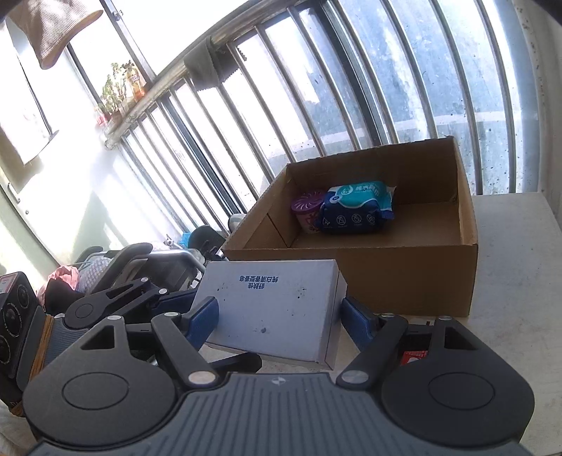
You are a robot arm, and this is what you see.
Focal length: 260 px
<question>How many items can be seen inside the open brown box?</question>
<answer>Two items can be seen inside it.</answer>
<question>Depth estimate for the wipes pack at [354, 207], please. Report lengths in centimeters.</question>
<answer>That's 41.5 cm.</answer>
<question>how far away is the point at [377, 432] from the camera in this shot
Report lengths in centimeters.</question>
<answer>It's roughly 3.8 cm from the lens.</answer>
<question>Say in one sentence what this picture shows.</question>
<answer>Your black gripper is at a pale box on a light tabletop, in front of an open brown box with a purple round container and a blue and teal packet inside, near a barred window.</answer>
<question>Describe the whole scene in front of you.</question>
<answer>You are at a light-coloured surface beside large windows with metal bars, and bright daylight is coming in. An open brown box holding a purple round container and a blue and teal packet stands on the surface, with a pale box in front of it between your black gripper fingers. On the left there are a potted plant on a ledge, hanging cloths and some dark clutter.</answer>
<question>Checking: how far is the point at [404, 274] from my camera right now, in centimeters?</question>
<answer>23.4 cm from the camera.</answer>
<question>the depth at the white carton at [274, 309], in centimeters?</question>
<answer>The camera is 11.9 cm from the white carton at [274, 309].</answer>
